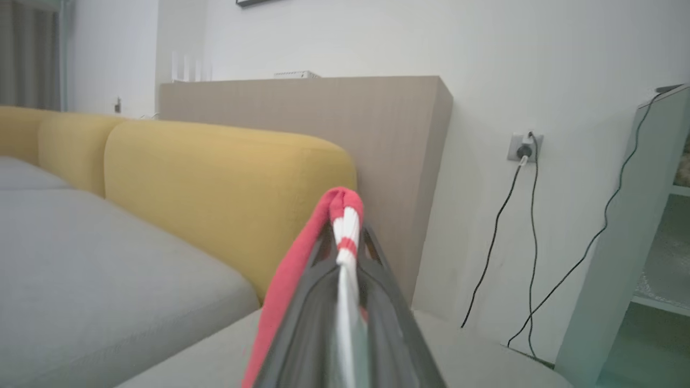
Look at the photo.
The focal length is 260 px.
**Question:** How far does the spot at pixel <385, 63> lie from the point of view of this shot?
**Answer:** Maybe 100.2 centimeters.

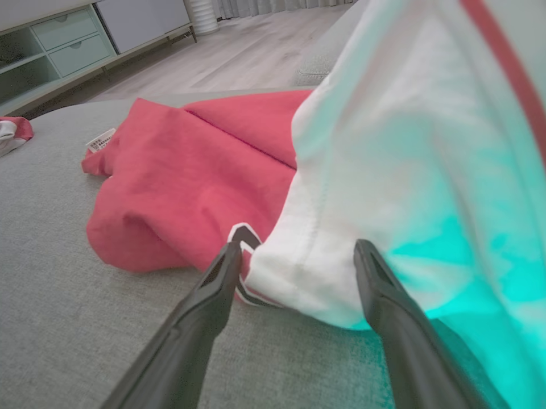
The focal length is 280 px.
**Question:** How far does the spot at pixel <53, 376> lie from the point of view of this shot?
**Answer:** Maybe 11.7 centimeters.

